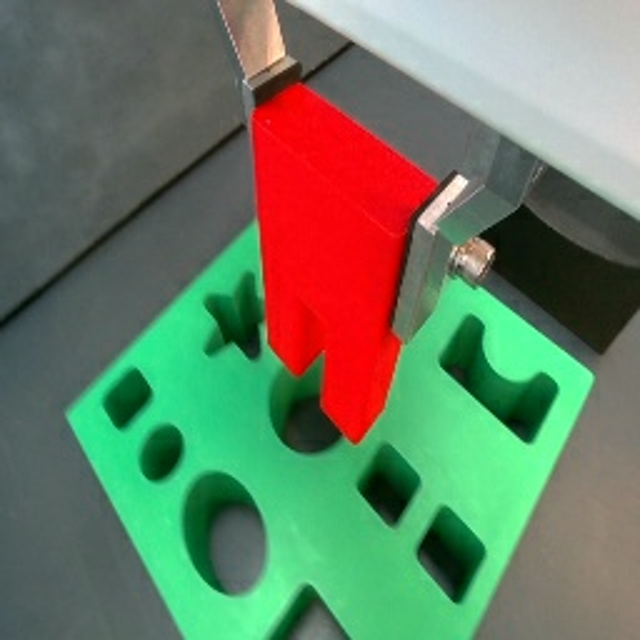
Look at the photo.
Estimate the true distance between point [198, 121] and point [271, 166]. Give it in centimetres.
31.7 centimetres.
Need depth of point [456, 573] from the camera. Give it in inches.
9.1 inches.
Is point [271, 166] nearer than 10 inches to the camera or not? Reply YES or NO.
YES.
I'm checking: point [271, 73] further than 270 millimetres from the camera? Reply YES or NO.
NO.
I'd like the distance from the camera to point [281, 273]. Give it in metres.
0.163 metres.
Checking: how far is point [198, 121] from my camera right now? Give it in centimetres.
41.0 centimetres.
